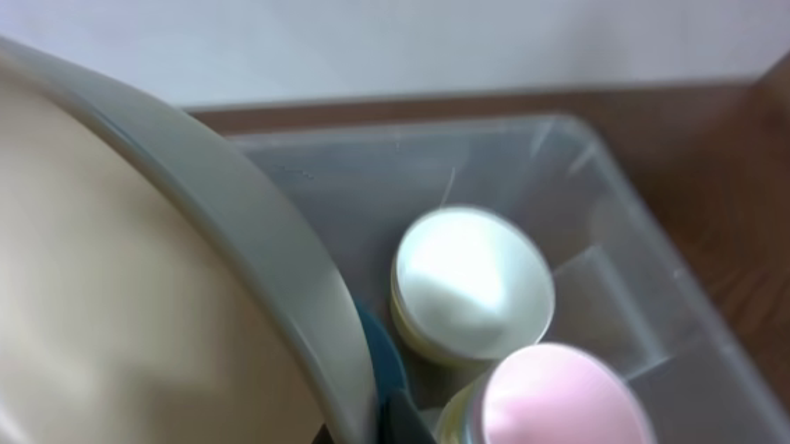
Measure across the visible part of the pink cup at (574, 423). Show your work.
True size ≈ 8.0 cm
Endpoints: (471, 423), (648, 423)
Size in pixels = 648 − 471 = 177 px
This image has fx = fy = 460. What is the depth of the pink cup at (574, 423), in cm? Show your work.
Distance = focal length × true size ÷ size in pixels = 460 × 8.0 ÷ 177 = 20.8 cm
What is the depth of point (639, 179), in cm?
55.2
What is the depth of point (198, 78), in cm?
41.7
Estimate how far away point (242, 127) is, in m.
0.451
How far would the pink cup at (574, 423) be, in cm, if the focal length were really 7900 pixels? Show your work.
Distance = focal length × true size ÷ size in pixels = 7900 × 8.0 ÷ 177 = 357.1 cm
